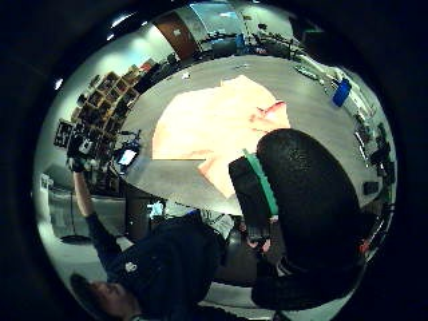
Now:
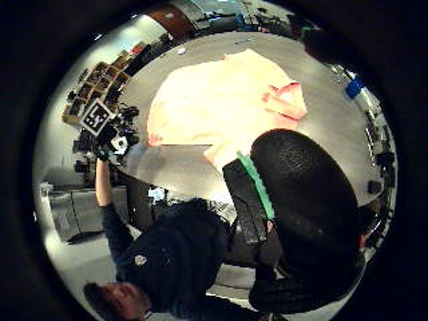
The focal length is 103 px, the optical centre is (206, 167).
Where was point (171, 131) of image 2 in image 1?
[172, 147]
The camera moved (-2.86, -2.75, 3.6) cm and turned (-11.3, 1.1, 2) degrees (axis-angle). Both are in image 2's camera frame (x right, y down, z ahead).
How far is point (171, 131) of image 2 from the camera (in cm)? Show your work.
In image 1: (172, 147)
Lens distortion: small
With the camera's turn undone = (172, 147) rotated by (11.3, -1.1, -2) degrees = (167, 126)
Parallax in y = 126 - 131 = -5 px, too small to triangulate
Estimated depth: about 37.0 cm
